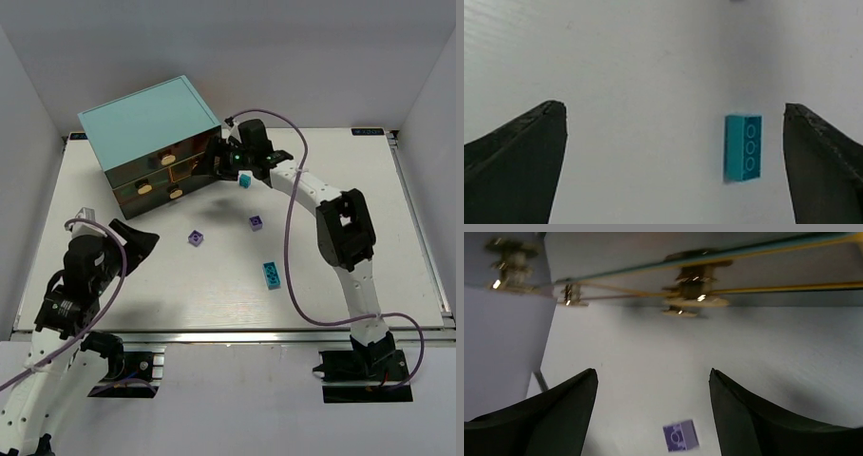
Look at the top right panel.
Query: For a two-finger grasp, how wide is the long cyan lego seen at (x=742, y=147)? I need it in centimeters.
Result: 4cm
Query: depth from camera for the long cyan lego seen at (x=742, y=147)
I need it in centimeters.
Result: 47cm
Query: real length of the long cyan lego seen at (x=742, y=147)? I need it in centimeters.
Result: 6cm
